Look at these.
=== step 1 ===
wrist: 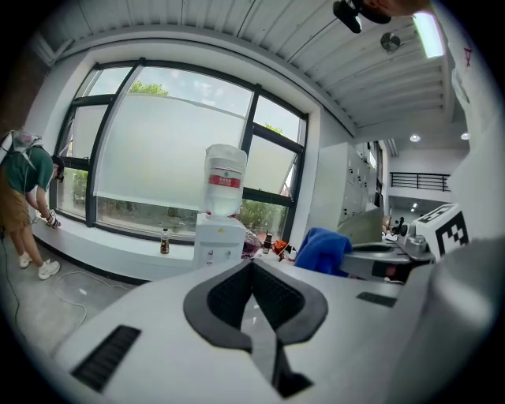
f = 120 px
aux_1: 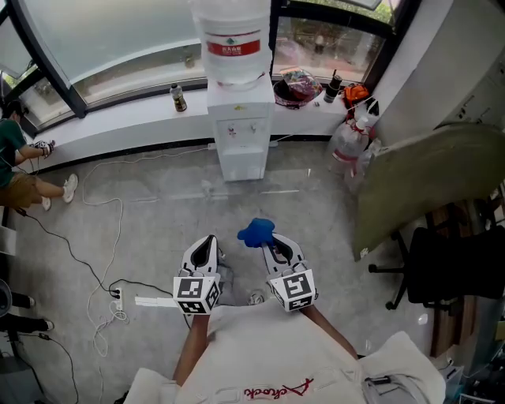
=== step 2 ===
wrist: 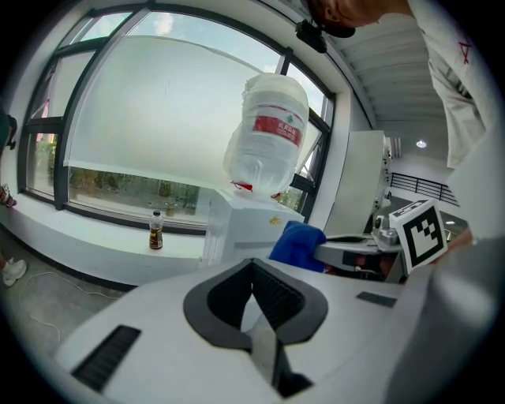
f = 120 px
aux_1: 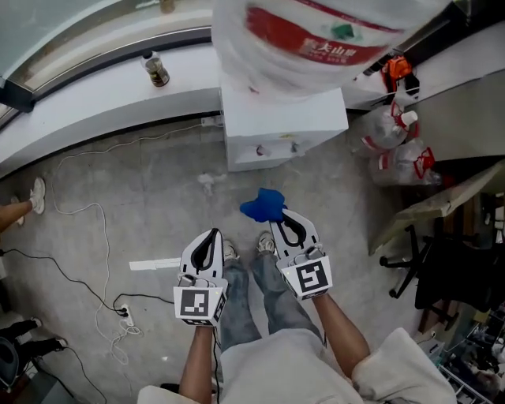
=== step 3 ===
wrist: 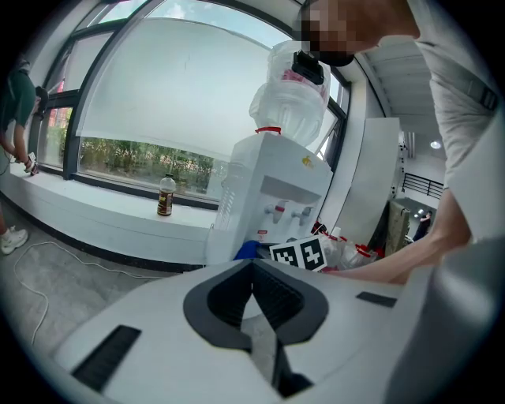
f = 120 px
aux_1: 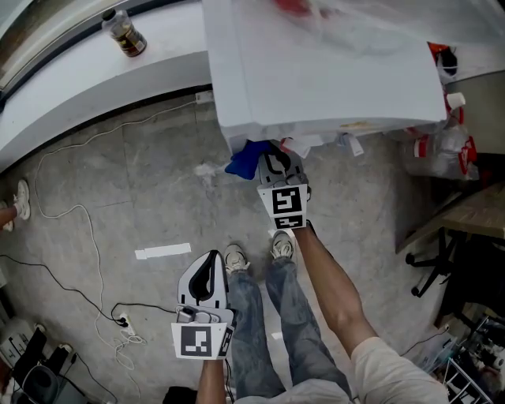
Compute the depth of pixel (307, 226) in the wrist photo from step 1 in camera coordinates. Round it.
1.4 meters
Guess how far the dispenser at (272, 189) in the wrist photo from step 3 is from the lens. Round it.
0.3 meters
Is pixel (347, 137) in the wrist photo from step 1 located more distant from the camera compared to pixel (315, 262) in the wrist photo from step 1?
yes
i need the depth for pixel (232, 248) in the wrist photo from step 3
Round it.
0.3 meters
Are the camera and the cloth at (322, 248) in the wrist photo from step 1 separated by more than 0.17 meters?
no
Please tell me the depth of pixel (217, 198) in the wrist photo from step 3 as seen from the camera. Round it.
1.0 meters
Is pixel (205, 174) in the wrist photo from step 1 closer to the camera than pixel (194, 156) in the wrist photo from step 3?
yes
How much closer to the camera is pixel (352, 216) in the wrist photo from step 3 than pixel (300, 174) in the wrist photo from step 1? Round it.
0.6 meters
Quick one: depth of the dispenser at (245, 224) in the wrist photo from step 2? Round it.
0.3 meters
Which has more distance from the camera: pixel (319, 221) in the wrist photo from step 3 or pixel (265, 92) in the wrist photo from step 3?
pixel (319, 221) in the wrist photo from step 3
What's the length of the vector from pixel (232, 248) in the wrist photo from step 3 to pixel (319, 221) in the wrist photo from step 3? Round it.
1.4 meters
